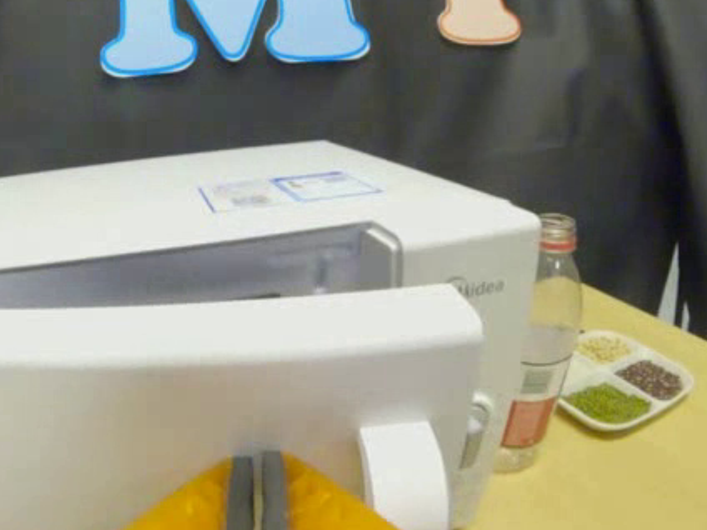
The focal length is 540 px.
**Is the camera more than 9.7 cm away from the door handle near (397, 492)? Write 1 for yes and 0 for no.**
1

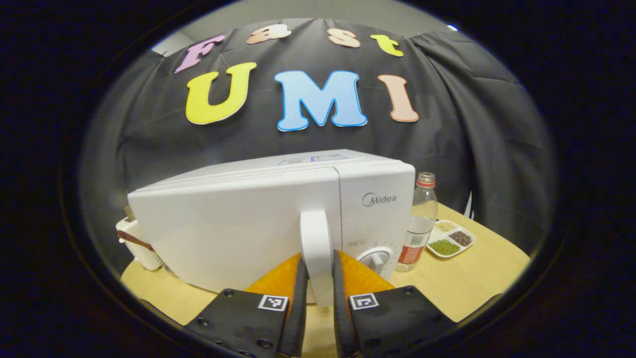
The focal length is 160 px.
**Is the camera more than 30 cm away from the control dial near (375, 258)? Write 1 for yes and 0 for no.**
0

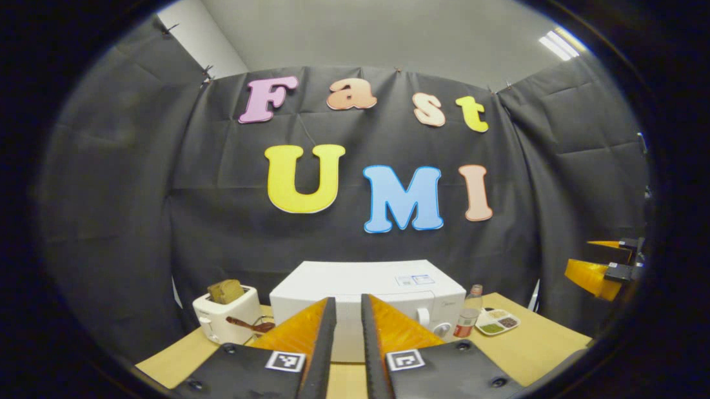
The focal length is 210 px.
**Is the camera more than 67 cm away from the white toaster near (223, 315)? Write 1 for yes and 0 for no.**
0

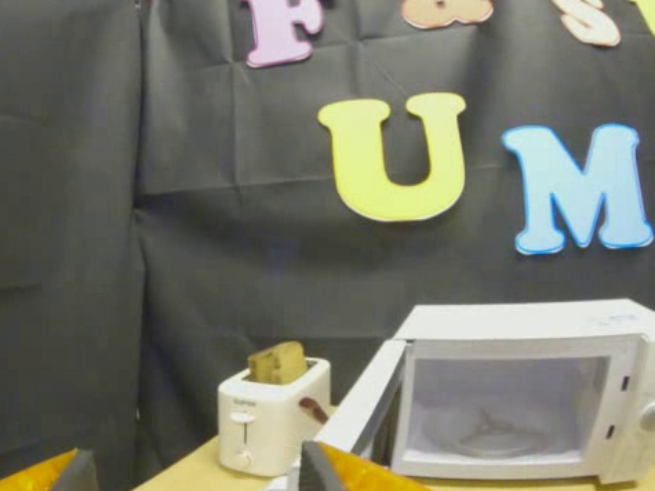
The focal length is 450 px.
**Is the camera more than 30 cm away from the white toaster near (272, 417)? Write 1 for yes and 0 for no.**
1

